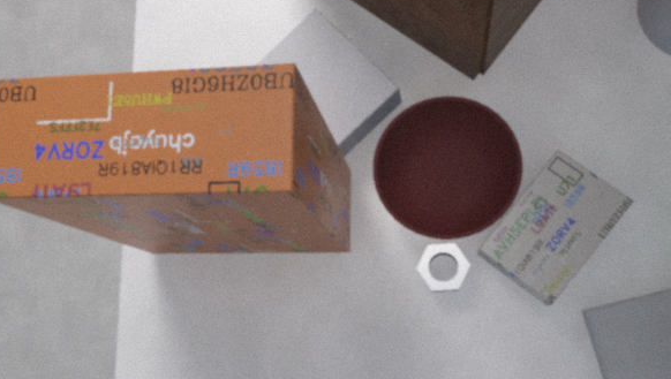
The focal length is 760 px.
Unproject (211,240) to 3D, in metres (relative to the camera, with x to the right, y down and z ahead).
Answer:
(-0.083, 0.034, 0.508)

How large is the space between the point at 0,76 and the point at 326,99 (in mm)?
1116

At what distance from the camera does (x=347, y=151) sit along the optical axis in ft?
1.891

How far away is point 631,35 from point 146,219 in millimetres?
373

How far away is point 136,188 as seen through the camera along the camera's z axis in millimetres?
359

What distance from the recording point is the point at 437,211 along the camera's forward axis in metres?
0.559

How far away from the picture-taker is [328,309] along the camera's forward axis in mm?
560

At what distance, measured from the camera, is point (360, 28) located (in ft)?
1.972

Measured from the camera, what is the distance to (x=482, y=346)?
1.770 ft

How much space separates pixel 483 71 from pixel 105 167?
1.023 ft

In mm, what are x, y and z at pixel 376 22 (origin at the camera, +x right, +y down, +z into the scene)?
(31, -129, 600)

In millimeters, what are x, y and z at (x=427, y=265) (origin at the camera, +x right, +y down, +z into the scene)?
(64, 53, 539)

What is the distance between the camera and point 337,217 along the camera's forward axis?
1.631 ft

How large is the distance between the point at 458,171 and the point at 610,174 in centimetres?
10.5

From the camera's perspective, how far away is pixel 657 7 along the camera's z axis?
532 mm

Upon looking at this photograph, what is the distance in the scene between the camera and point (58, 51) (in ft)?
4.758

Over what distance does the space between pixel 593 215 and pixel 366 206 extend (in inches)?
6.20
